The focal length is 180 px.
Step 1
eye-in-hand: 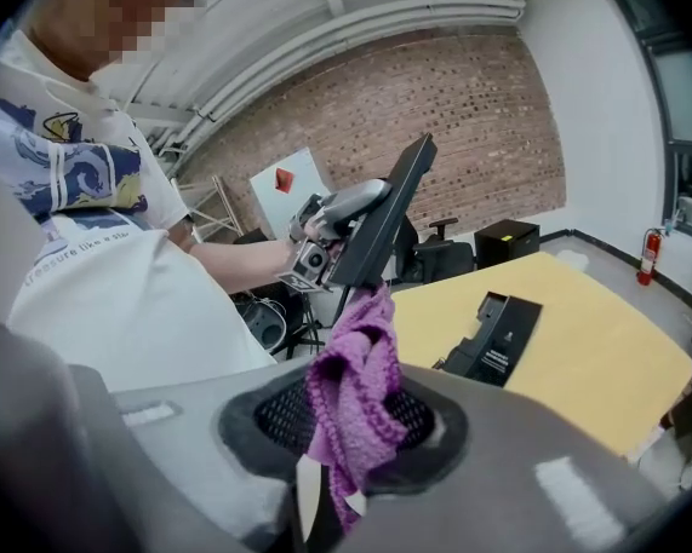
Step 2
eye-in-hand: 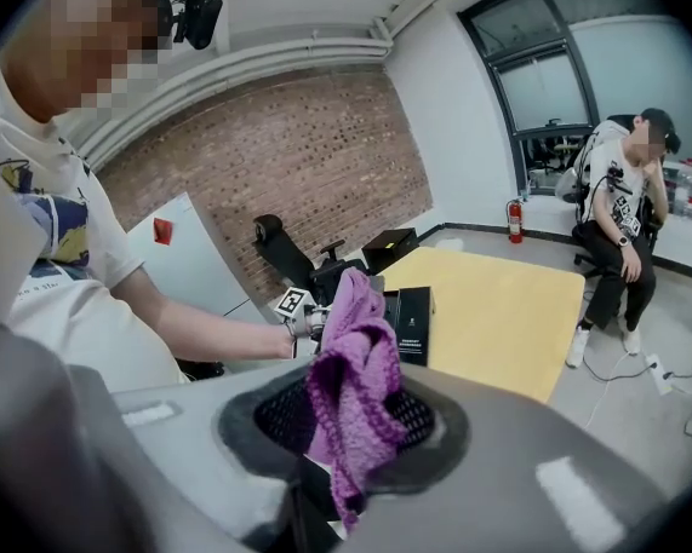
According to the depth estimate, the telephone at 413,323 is 0.33 meters from the camera.
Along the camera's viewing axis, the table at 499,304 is 0.34 meters out.
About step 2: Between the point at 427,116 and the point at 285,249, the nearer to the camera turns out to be the point at 285,249.
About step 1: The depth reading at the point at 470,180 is 1.43 meters.
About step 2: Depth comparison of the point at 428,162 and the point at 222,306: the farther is the point at 428,162.
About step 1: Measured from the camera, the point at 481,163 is 1.33 meters away.
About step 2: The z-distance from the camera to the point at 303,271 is 1.42 meters.
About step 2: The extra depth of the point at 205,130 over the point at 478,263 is 0.66 meters.
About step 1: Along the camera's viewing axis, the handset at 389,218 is 0.14 meters out.
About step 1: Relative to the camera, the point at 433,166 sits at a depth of 1.45 meters.
